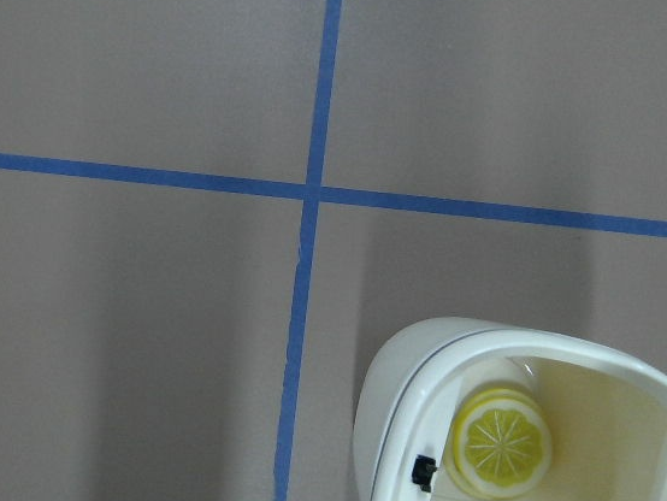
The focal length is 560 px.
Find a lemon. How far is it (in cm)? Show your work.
Position in the image: (502, 442)
Endpoints: (499, 385), (499, 500)
Apparent span = 500 - 385 = 115 px
Actual span: about 6.9 cm
Depth = focal length * actual span / apparent span = 560 * 6.9 / 115 = 33.6 cm
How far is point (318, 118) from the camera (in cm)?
36.2
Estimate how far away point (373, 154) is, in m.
0.360
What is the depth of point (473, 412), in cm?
33.4
